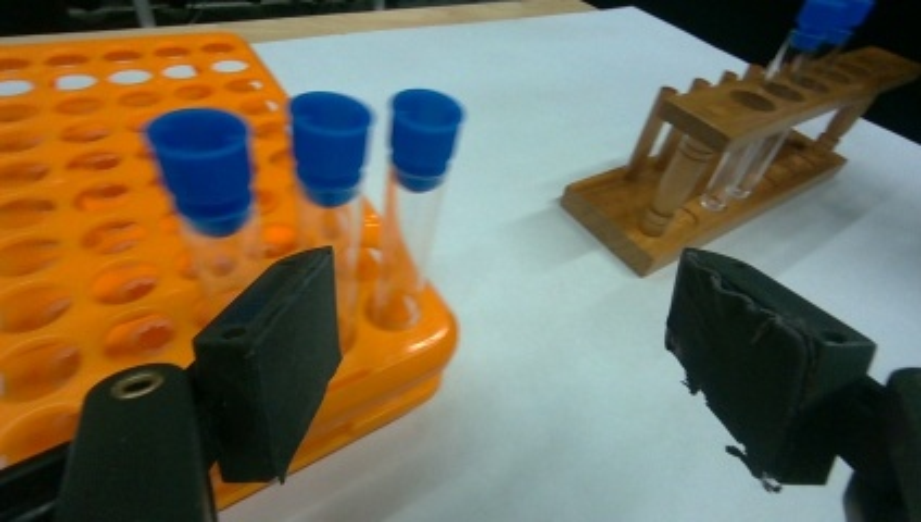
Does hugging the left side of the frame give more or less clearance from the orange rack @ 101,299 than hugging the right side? less
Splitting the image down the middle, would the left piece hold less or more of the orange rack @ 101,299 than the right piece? more
